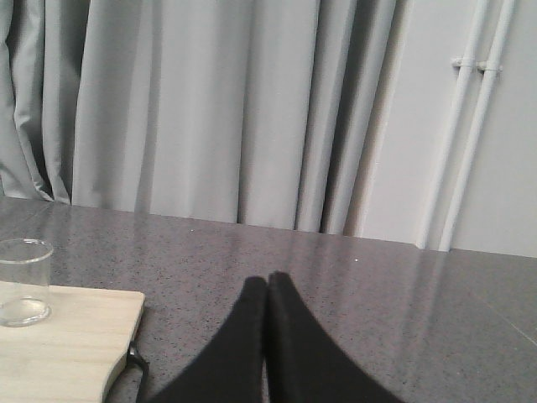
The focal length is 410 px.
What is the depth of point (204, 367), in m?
0.072
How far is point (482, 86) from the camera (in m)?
0.752
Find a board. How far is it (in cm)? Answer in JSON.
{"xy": [68, 357], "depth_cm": 32.4}
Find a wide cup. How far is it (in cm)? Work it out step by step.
Pixel: (25, 258)
Opposite edges: (26, 238), (26, 325)
Span in the image = 325 - 238 = 87 px
Actual span ≈ 7.6 cm
Distance from the camera = focal length * actual span / span in the image = 410 * 7.6 / 87 = 35.8 cm
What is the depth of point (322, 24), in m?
0.709
